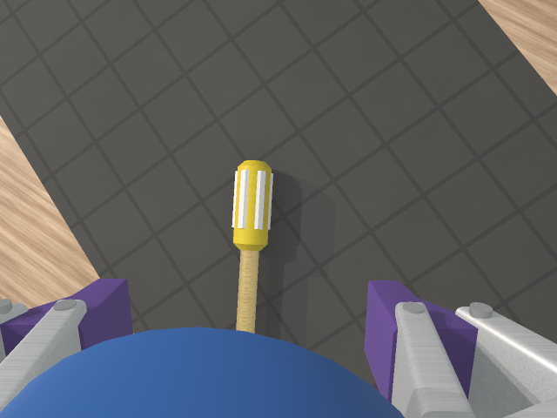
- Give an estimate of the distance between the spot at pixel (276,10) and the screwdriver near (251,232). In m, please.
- 0.113 m
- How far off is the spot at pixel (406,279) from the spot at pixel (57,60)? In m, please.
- 0.214 m
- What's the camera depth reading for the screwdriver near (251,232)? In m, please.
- 0.164 m
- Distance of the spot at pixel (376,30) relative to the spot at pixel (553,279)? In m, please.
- 0.141 m
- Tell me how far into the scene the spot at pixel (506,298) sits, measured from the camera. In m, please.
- 0.165 m
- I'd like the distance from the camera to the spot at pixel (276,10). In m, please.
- 0.184 m
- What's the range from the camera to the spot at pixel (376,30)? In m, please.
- 0.178 m
